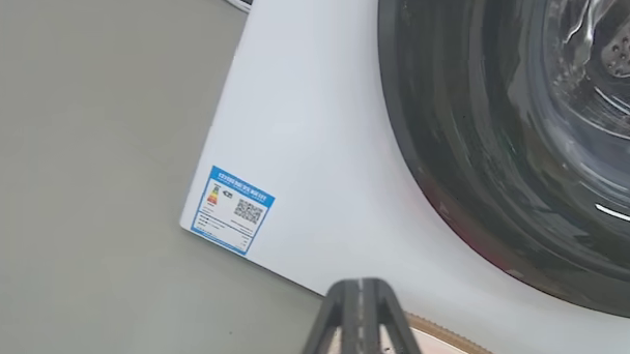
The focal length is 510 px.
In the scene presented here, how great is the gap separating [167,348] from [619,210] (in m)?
0.441

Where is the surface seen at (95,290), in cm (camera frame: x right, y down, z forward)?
(-22.4, 11.7, 53.3)

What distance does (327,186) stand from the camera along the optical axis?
48.0 cm

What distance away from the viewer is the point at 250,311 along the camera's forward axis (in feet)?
1.883

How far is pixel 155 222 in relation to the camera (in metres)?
0.612

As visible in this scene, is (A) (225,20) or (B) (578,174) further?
(A) (225,20)

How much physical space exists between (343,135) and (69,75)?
0.467 meters

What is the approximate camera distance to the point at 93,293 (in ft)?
1.740

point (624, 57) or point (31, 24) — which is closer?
point (624, 57)

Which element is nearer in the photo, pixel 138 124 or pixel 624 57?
pixel 624 57

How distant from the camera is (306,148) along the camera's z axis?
461 mm

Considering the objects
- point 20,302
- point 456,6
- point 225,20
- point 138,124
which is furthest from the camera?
point 225,20

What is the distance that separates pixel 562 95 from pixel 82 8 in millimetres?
738

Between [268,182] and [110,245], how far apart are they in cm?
20.5

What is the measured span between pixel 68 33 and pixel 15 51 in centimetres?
8.6

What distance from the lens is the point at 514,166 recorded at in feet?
1.254

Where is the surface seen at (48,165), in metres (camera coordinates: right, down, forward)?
(-0.308, -0.013, 0.617)

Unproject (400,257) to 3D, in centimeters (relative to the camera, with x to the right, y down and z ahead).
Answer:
(8.7, 8.2, 51.1)

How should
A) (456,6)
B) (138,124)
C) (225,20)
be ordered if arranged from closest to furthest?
(456,6)
(138,124)
(225,20)

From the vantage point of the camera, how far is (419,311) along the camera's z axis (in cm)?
55.8

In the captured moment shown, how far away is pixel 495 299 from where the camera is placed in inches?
20.05

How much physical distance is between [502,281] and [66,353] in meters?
0.423

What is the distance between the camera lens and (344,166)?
0.458 metres
